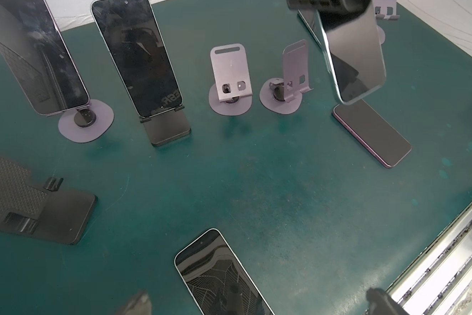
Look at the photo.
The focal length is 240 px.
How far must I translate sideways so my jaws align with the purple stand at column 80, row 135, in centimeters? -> left 29.2
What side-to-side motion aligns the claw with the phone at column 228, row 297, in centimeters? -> left 3.7
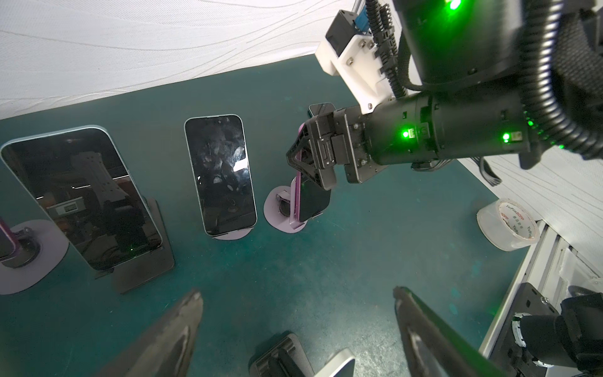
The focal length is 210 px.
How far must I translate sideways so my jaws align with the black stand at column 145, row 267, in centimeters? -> left 20.3
